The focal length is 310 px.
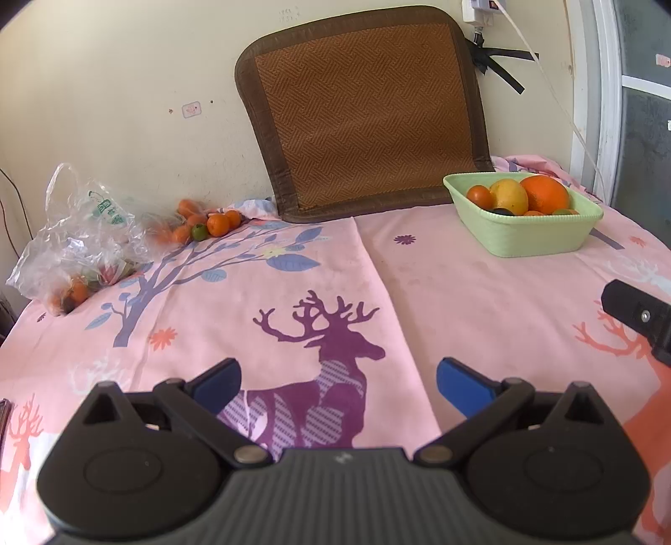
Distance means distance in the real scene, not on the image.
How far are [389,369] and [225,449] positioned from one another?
0.16m

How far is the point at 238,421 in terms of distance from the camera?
7.53 inches

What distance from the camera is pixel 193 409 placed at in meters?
0.07

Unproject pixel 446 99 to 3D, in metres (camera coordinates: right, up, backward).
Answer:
(0.171, 0.315, -0.431)

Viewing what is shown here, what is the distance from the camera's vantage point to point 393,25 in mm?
356

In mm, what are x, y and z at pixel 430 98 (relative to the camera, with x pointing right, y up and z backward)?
(143, 312, -431)

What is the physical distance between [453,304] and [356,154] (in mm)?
337

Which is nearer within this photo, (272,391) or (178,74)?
(272,391)

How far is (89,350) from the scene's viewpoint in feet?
0.86

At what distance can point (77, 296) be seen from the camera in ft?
1.14

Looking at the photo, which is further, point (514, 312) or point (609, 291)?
point (514, 312)

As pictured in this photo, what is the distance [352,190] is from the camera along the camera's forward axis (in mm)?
505

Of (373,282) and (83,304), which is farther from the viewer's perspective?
(83,304)

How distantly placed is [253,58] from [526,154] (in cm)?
53.5

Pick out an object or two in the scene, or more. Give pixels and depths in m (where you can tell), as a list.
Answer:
- yellow fruit (510,196): 0.302 m
- pink deer-print bedsheet (420,293): 0.275 m
- clear plastic bag (80,234)
- green basket (524,234): 0.273 m

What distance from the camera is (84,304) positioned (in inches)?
13.74

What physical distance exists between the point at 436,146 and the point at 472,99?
0.367 feet

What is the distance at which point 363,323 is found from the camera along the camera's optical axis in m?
0.25
